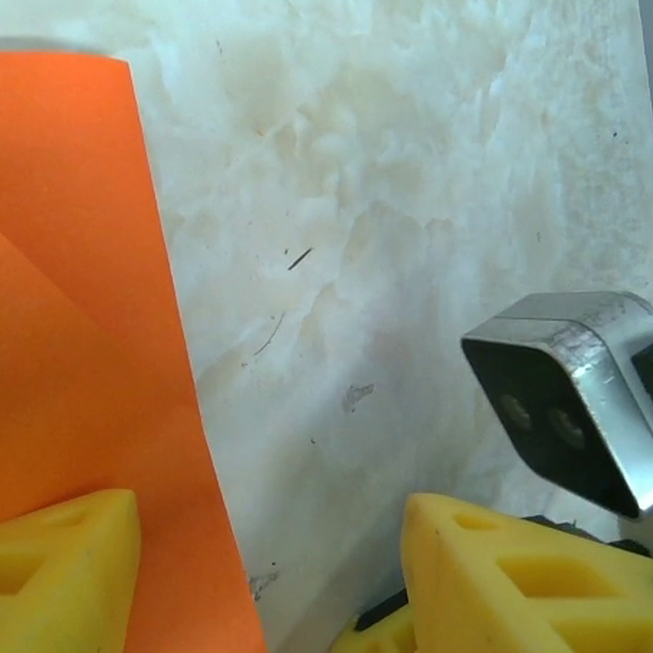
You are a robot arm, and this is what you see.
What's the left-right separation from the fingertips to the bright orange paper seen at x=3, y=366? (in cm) 4.0 cm left
